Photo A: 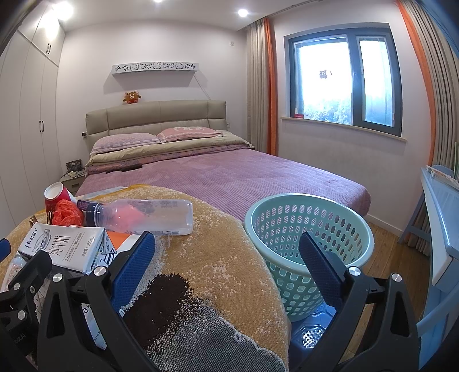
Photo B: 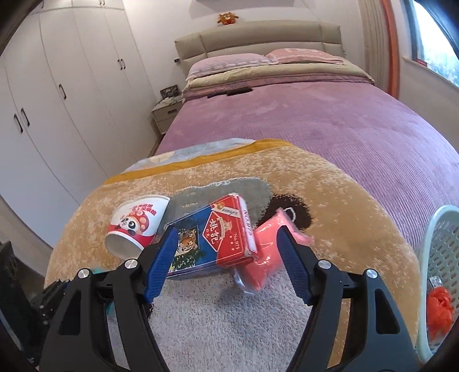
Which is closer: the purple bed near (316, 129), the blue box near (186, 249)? The blue box.
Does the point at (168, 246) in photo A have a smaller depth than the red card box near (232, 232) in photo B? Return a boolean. False
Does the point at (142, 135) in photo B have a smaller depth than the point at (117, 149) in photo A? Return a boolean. False
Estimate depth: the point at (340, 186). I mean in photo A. Around 94.6 centimeters.
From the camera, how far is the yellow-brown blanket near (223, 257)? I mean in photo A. Around 20.9 centimeters.
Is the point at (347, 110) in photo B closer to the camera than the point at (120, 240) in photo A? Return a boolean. False
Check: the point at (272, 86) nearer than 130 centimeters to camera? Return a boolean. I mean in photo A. False
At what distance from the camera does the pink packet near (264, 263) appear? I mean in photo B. Around 13.1 centimeters.
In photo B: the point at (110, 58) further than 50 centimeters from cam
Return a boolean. True
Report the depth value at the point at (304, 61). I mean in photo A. Around 179.7 centimeters.
